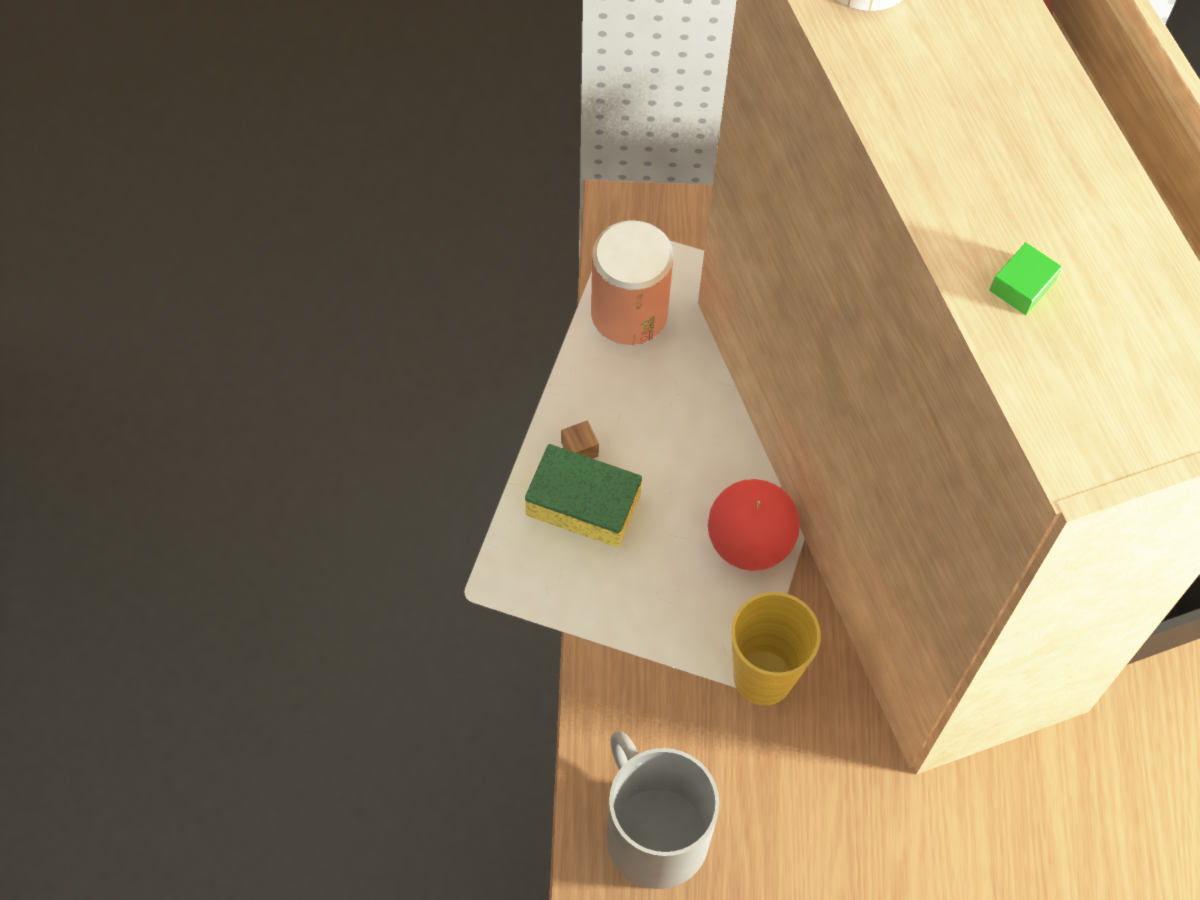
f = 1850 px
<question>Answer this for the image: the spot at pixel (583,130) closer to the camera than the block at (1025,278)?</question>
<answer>no</answer>
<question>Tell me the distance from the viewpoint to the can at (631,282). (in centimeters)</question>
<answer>167 centimetres</answer>
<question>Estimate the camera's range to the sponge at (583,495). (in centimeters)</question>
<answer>165 centimetres</answer>
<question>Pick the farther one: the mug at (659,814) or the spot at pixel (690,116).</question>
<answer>the spot at pixel (690,116)</answer>
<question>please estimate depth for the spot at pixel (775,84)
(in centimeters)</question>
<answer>137 centimetres</answer>
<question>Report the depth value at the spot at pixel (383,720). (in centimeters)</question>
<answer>235 centimetres</answer>
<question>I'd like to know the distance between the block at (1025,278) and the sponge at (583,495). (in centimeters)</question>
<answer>58 centimetres</answer>
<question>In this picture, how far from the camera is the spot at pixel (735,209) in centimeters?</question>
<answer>157 centimetres</answer>
